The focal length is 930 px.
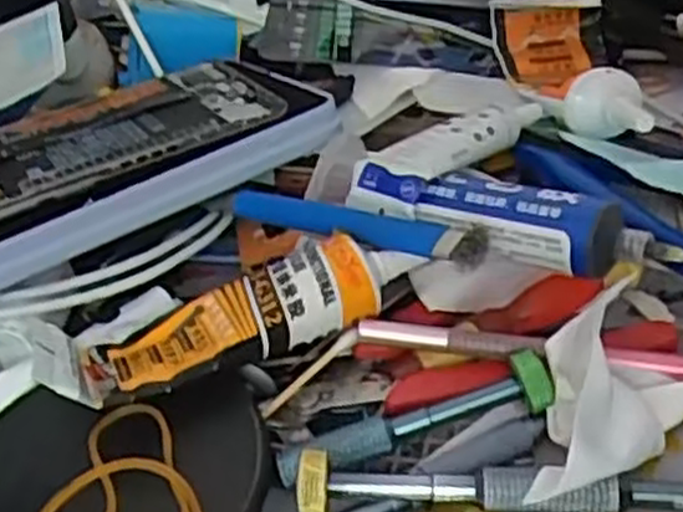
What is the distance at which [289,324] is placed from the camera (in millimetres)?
282

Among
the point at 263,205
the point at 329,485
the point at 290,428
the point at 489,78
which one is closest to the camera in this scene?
the point at 329,485

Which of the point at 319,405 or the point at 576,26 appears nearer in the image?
the point at 319,405

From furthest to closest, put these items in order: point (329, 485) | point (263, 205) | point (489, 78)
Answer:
point (489, 78) > point (263, 205) > point (329, 485)

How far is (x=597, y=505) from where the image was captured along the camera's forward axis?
242 mm

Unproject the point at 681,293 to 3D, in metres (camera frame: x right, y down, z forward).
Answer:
(0.113, 0.013, 0.317)

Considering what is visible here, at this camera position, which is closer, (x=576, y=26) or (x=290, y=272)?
(x=290, y=272)

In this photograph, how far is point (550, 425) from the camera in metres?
0.267

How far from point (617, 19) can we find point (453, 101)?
0.368 feet

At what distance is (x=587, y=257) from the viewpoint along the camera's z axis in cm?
29.0

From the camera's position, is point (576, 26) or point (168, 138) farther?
point (576, 26)

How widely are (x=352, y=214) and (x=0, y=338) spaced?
0.413 ft

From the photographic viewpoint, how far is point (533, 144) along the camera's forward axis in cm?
35.3

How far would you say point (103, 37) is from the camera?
53.4cm

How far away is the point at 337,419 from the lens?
28.7 centimetres

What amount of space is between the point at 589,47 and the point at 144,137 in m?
0.204

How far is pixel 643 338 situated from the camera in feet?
0.938

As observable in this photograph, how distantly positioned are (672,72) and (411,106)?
5.22 inches

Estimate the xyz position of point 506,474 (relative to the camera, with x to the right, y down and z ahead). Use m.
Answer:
(0.043, 0.057, 0.246)

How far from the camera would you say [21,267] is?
0.306 meters

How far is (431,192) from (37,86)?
0.604 ft

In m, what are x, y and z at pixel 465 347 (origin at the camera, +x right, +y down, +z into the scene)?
(0.038, 0.028, 0.285)
